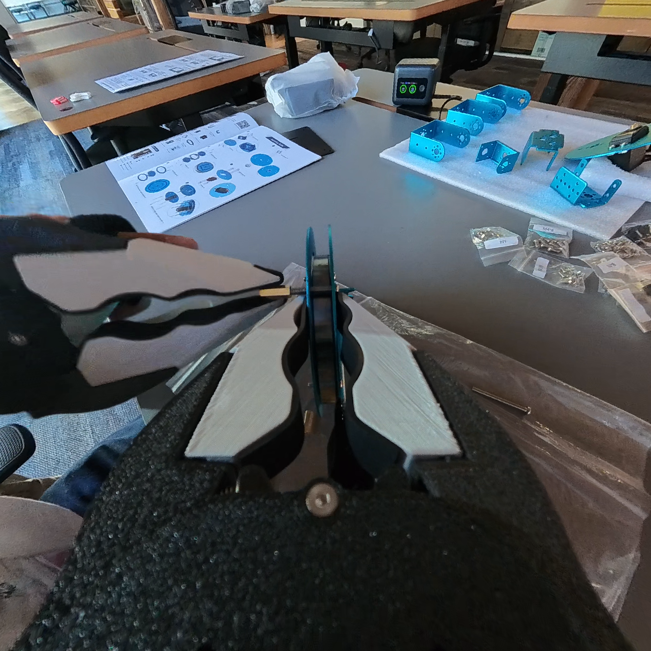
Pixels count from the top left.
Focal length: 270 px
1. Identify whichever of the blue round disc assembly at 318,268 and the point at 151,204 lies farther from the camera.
the point at 151,204
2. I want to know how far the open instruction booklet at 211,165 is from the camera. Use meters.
0.465 m
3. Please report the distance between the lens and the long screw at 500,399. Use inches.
7.8 in
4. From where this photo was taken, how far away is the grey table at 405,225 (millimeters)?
328 mm
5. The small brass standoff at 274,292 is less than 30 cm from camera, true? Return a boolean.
true
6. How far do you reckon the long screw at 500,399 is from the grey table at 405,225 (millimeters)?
219 mm
